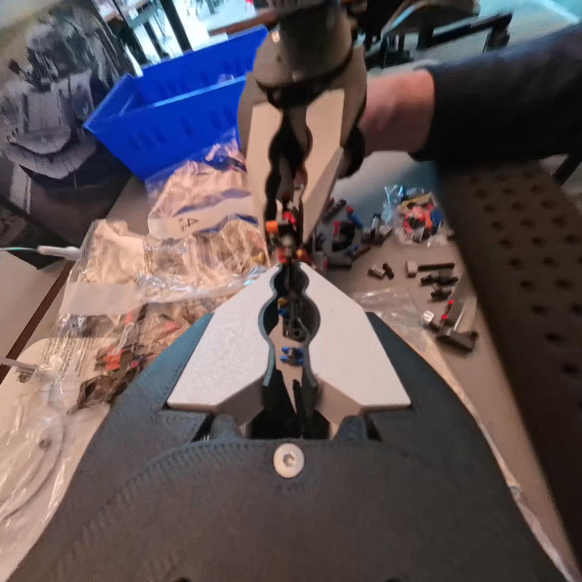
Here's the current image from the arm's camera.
Calculate the distance from the surface at (440,372) to the surface at (235,270). [cm] Just the number. Answer: 22.0
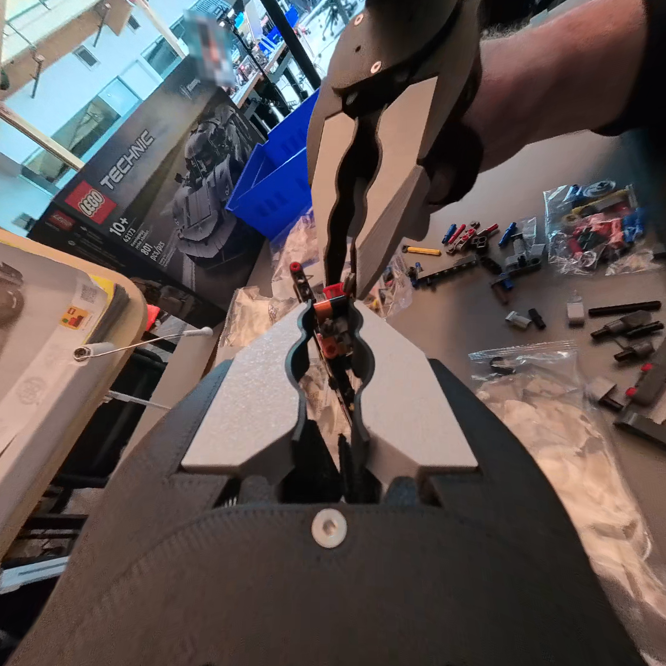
Calculate the distance from the surface at (297,205) to the surface at (616,144). [cm] Just the number. Answer: 37.3
